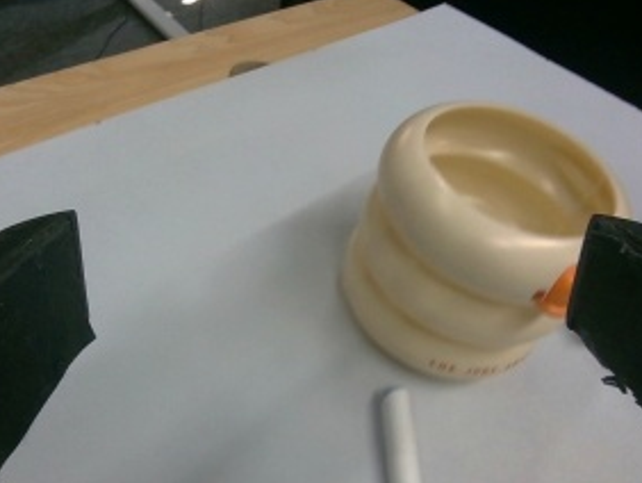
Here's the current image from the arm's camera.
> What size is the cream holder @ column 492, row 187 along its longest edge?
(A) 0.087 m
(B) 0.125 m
B
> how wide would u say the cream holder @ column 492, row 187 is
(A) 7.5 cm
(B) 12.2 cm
A
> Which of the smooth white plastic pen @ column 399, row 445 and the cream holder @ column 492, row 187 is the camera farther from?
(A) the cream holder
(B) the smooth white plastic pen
A
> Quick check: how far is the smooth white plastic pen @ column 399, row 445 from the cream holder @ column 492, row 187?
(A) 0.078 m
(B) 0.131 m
B
